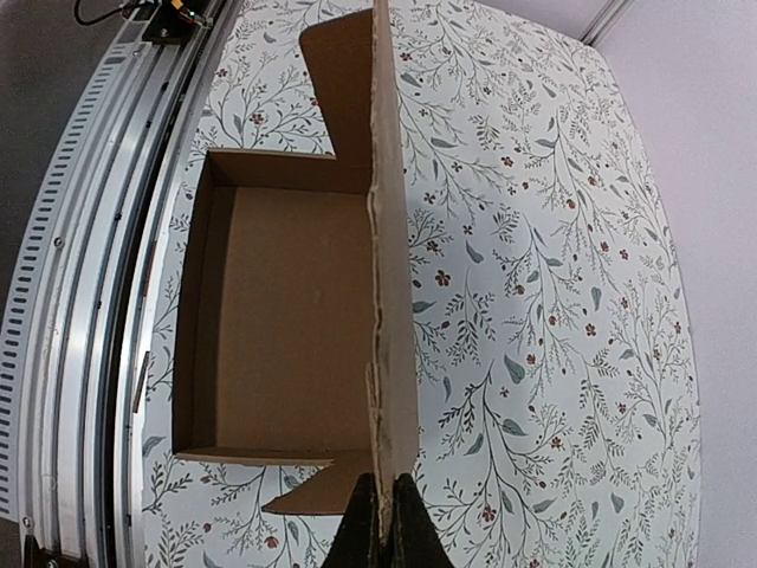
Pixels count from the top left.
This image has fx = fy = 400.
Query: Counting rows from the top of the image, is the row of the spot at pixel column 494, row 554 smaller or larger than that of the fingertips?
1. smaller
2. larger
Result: 2.
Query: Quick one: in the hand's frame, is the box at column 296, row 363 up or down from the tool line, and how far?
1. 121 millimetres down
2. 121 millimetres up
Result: 1.
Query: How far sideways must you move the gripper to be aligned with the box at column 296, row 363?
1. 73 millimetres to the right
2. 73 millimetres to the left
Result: 2.
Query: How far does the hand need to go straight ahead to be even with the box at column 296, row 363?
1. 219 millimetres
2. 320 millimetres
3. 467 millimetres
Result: 1.
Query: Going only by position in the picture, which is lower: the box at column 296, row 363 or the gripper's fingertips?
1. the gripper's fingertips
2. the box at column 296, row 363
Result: 1.
